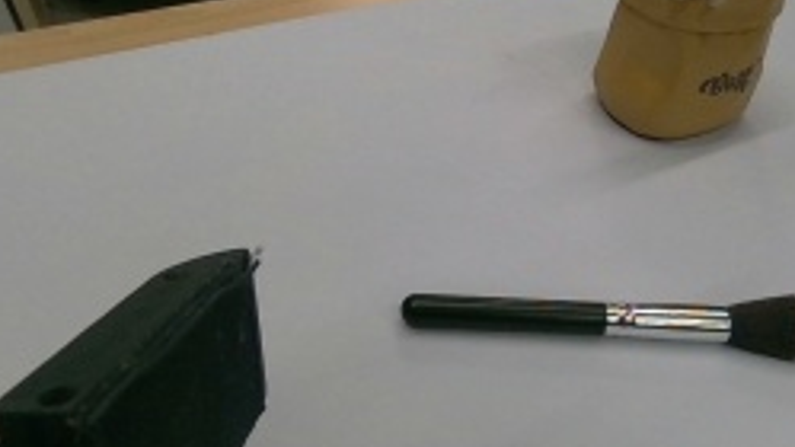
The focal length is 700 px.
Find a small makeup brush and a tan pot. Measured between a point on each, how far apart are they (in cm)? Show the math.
Small makeup brush: pixel (758, 327), depth ≈ 25.0 cm
Tan pot: pixel (684, 49), depth ≈ 31.9 cm
Difference across the image ≈ 12.0 cm
Depth difference = 31.9 - 25.0 = 6.9 cm
Distance = √(difference across the image² + depth difference²) = √(12.0² + 6.9²) = 13.8 cm
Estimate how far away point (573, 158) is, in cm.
33.9
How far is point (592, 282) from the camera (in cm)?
27.7
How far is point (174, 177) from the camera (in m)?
0.311
